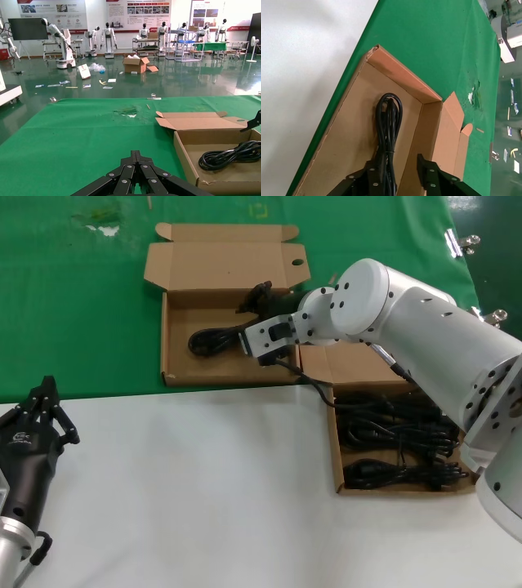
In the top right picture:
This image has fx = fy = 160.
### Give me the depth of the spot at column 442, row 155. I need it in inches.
13 inches

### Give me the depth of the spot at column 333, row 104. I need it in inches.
9 inches

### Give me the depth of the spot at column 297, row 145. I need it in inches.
8 inches

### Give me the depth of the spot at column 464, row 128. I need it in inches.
18 inches

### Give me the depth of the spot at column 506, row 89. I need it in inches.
122 inches

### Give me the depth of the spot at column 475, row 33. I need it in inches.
24 inches

